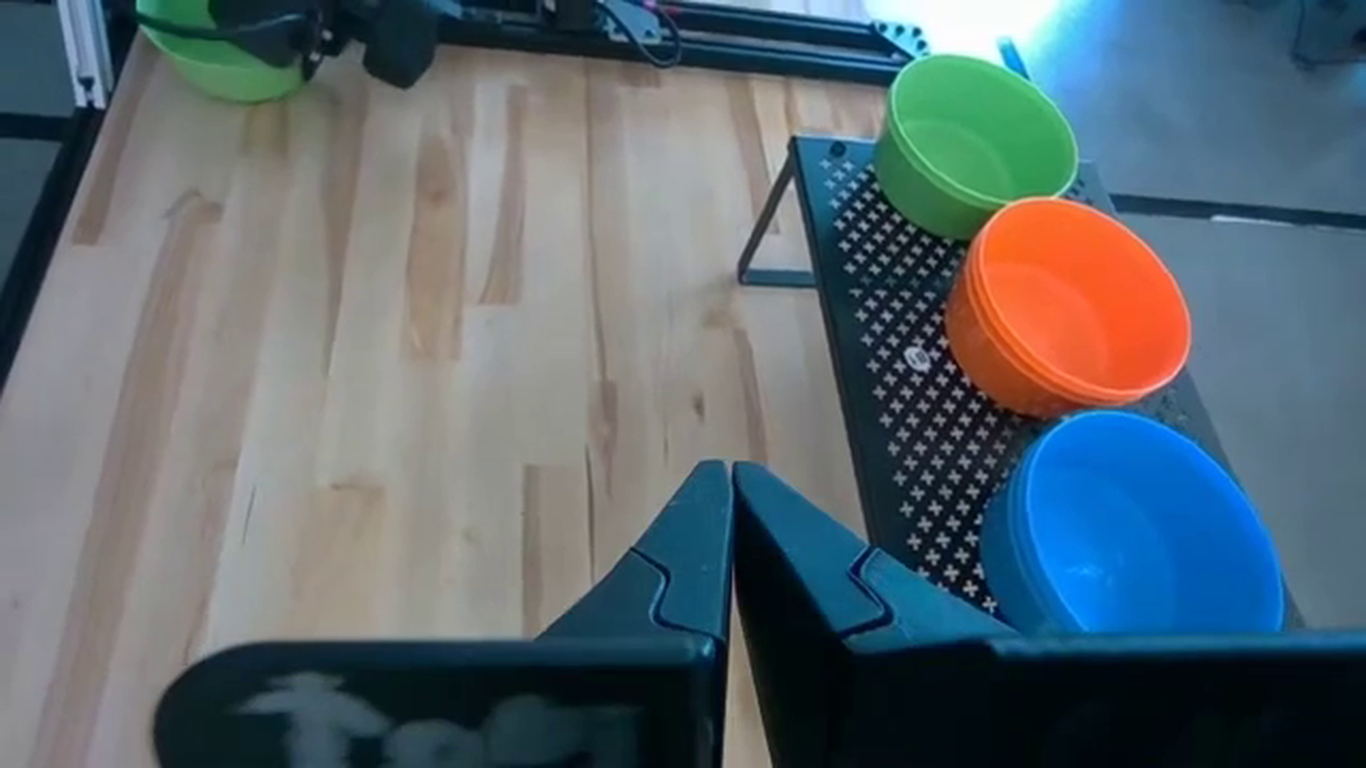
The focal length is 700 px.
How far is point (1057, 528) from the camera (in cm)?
33.8
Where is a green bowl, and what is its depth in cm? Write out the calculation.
Pixel: (974, 150)
Endpoints: (880, 180), (1047, 98)
Apparent size = √((1047 - 880)² + (180 - 98)²) = 186 px
Physical size ≈ 11.6 cm
Depth = focal length × physical size / apparent size = 700 × 11.6 / 186 = 43.7 cm
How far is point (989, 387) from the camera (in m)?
0.367
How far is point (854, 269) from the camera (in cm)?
40.9
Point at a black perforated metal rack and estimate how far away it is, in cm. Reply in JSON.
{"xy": [935, 444], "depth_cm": 36.6}
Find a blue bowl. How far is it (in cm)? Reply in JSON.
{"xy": [1125, 542], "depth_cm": 34.8}
